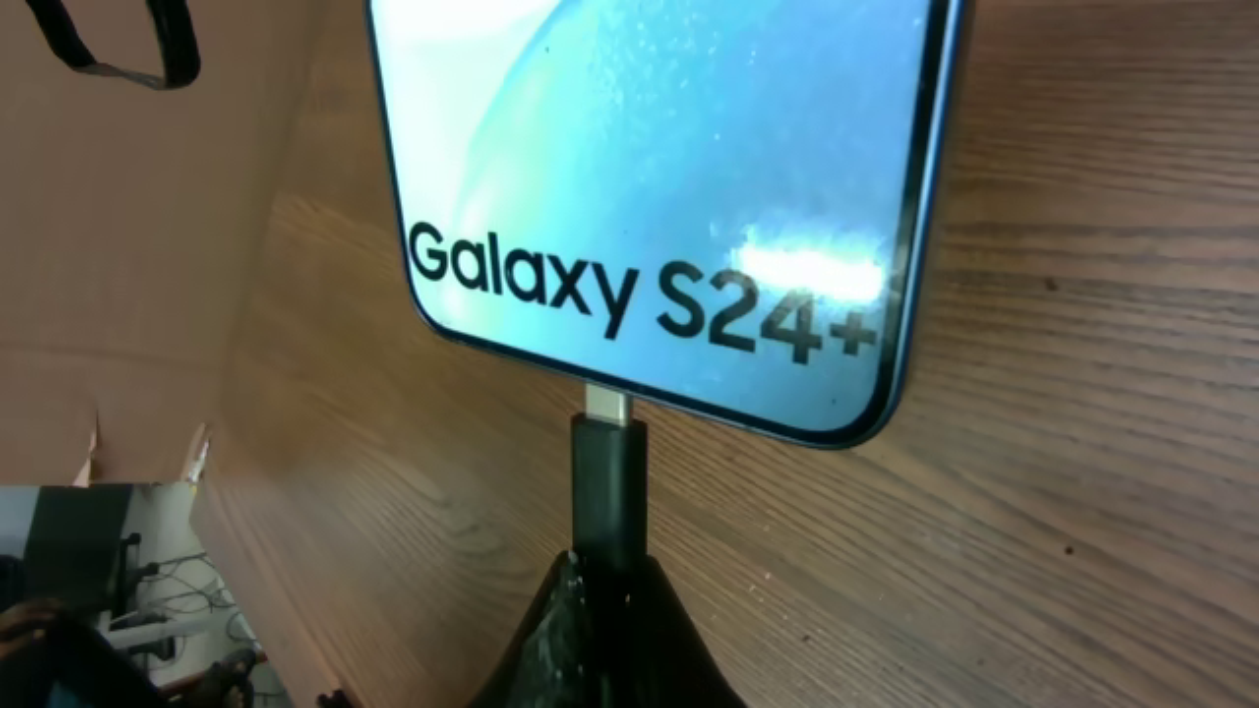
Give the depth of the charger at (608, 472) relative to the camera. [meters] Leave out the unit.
0.085
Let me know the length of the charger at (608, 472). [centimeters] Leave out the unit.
2.4
